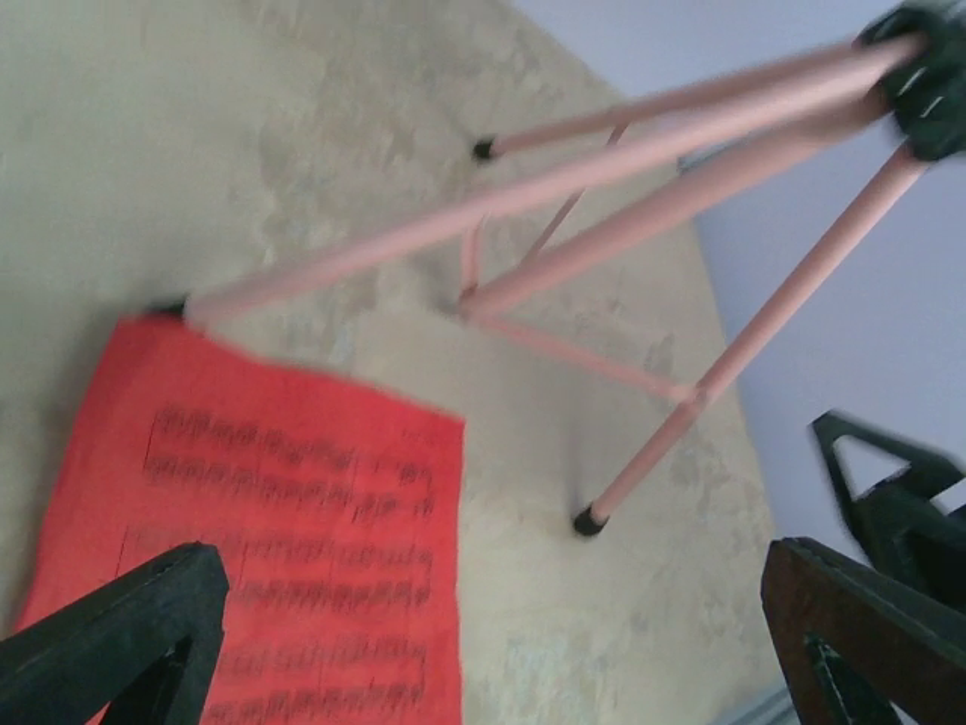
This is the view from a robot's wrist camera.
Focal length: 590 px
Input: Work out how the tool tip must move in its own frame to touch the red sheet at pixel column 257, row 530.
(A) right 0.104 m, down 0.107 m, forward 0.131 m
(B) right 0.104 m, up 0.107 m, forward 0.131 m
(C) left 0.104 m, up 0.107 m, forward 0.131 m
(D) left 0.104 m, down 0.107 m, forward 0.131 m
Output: (D)
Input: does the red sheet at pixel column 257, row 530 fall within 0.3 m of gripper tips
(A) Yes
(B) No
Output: (A)
